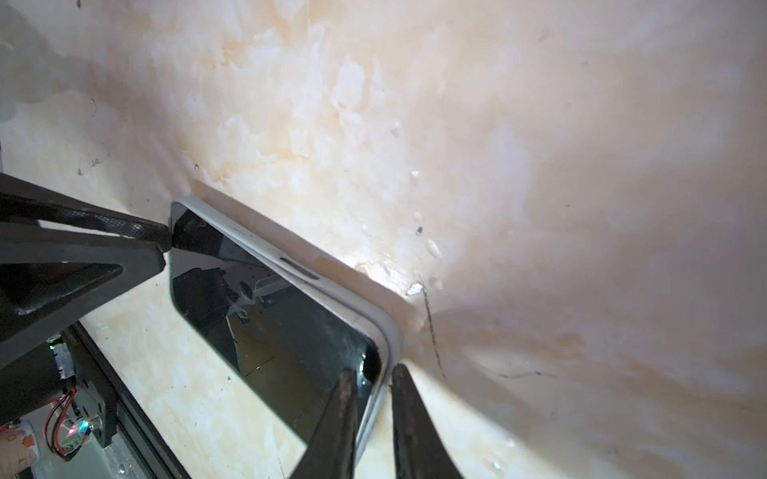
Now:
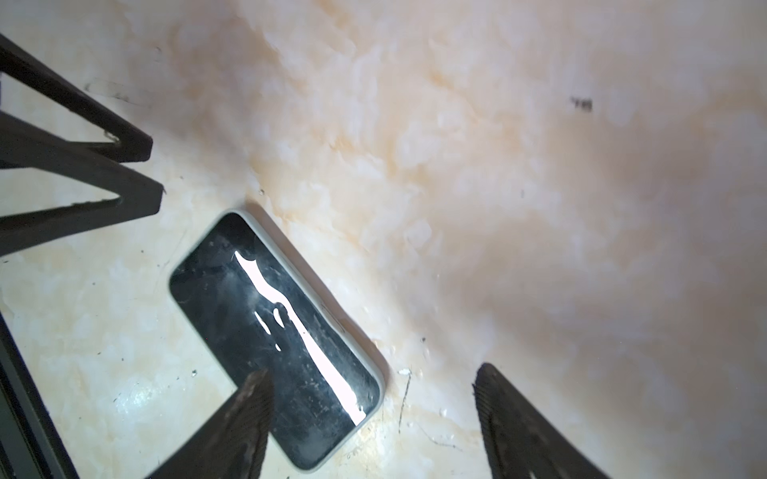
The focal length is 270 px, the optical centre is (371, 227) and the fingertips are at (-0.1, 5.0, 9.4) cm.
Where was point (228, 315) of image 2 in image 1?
[215, 311]
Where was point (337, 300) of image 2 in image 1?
[302, 238]
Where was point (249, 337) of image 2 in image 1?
[238, 326]
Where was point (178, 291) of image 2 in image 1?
[181, 305]
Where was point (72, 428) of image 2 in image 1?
[185, 456]
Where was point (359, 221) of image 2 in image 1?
[280, 126]
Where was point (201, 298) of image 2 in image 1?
[195, 304]
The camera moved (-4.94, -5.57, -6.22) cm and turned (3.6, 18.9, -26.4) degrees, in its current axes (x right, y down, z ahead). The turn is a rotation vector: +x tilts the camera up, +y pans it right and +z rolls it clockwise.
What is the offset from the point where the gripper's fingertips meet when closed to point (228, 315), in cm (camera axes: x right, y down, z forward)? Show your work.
In image 1: (215, 311)
Lens distortion: small
Corrected for the turn = (215, 311) rotated by (-3.6, -18.9, 26.4) degrees = (22, 229)
Parallax in x = 22 − 228 = -206 px
Pixels from centre = 22 − 371 = -349 px
Depth = (focal length × move right − pixels from centre × move ahead) / parallax = (270 × (-4.94) − (-349) × (-6.22)) / (-206) = (-1333.8 − 2170.78) / (-206) = -3504.58 / (-206) = 17.0 cm
Right of the camera ≈ -9.0 cm
Down from the camera ≈ 5.2 cm
Offset = (right, down, depth) − fingertips = (-9.0, 5.2, 17.0) − (-0.1, 5.0, 9.4) = (-8.9, 0.2, 7.6) cm
Between the fingers? no
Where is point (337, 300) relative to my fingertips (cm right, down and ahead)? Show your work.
In image 1: (302, 238)
Lens distortion: small
Corrected for the turn = (302, 238) rotated by (-3.6, -18.9, 26.4) degrees = (196, 198)
Parallax in x = 196 − 337 = -141 px
Pixels from centre = 196 − 371 = -175 px
Depth = (focal length × move right − pixels from centre × move ahead) / parallax = (270 × (-4.94) − (-175) × (-6.22)) / (-141) = (-1333.8 − 1088.5) / (-141) = -2422.3 / (-141) = 17.2 cm
Right of the camera ≈ -2.2 cm
Down from the camera ≈ 4.4 cm
Offset = (right, down, depth) − fingertips = (-2.2, 4.4, 17.2) − (-0.1, 5.0, 9.4) = (-2.1, -0.6, 7.8) cm
Between the fingers? no
